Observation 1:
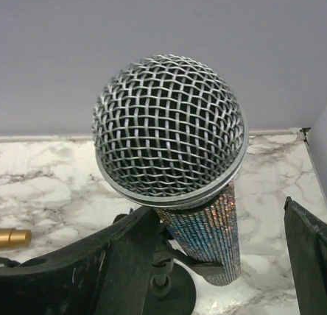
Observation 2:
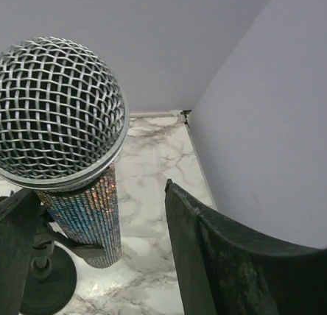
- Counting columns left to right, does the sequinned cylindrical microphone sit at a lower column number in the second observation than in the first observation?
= yes
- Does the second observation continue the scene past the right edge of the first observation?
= yes
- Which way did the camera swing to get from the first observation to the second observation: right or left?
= right
